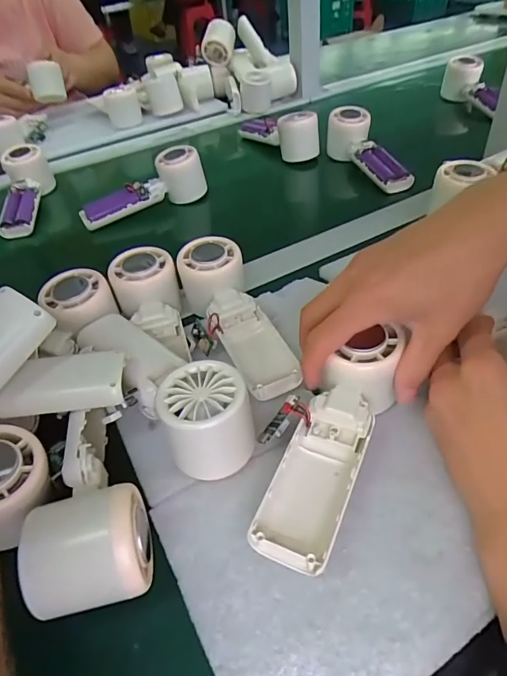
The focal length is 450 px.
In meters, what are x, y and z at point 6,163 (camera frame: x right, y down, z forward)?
(-0.338, -0.237, 0.612)

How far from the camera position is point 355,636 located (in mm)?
218

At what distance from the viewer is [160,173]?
56.5 cm

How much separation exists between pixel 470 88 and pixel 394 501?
759mm

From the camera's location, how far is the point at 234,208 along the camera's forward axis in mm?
619

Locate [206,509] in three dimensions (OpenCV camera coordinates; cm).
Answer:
(-2.8, 10.3, 26.8)

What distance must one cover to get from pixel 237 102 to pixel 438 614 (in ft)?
2.67

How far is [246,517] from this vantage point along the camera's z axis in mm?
260

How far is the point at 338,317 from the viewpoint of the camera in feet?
0.87

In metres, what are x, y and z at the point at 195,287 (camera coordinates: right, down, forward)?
(-0.050, -0.044, 0.389)

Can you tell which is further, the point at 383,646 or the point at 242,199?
the point at 242,199

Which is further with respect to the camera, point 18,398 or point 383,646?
point 18,398

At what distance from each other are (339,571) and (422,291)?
157 millimetres

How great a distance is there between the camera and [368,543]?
24.8 cm

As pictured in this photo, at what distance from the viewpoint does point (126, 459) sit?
0.995 ft

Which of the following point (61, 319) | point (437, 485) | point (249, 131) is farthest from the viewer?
point (249, 131)

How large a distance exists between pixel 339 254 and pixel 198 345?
0.19m

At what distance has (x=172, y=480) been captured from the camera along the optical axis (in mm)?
284

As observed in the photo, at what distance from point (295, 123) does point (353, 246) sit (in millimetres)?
249

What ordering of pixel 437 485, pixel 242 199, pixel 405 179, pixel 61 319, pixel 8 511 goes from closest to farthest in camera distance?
pixel 8 511, pixel 437 485, pixel 61 319, pixel 405 179, pixel 242 199

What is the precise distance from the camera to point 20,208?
562 mm

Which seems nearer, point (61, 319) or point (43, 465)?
point (43, 465)

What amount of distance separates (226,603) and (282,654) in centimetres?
3.6
